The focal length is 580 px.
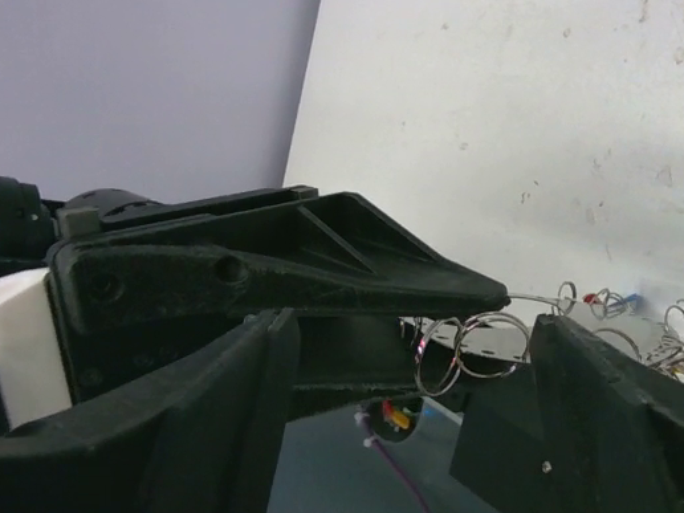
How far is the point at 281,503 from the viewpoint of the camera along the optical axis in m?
0.691

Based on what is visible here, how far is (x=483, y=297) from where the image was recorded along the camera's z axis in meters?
0.164

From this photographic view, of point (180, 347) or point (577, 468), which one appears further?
point (180, 347)

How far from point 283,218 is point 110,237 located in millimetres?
55

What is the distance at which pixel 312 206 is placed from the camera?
20.8cm

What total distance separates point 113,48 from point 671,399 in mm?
636

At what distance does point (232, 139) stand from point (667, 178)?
0.498 metres

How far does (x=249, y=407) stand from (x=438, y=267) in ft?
0.300

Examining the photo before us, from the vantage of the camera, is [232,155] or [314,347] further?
[232,155]

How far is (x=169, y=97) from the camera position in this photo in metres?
0.650

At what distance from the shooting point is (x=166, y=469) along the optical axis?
77mm

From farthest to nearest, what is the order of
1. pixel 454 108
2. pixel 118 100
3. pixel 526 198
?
pixel 118 100 > pixel 454 108 > pixel 526 198

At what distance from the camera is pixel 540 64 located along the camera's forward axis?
43.9 cm

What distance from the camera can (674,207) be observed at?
348 mm

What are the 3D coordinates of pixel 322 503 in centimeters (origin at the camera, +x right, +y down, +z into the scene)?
(-1.9, 26.5, 62.8)

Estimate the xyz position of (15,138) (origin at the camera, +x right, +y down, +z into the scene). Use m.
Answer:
(-0.303, -0.111, 0.583)

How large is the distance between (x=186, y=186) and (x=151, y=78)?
121 millimetres

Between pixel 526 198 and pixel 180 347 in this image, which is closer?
pixel 180 347

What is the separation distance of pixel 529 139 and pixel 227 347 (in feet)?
1.266

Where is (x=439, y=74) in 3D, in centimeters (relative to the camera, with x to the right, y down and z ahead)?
(9.1, -17.0, 52.9)

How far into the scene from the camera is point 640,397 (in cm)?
8.1

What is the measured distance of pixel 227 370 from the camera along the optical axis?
0.102m

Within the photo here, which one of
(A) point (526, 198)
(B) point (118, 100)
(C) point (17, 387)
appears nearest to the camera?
(C) point (17, 387)
